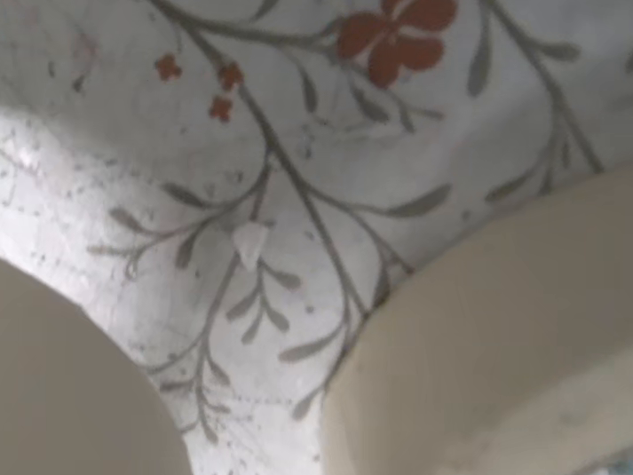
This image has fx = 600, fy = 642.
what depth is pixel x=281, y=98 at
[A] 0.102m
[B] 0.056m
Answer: [A] 0.102m
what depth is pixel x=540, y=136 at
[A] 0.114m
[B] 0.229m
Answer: [A] 0.114m
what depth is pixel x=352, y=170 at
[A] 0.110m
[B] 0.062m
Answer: [A] 0.110m
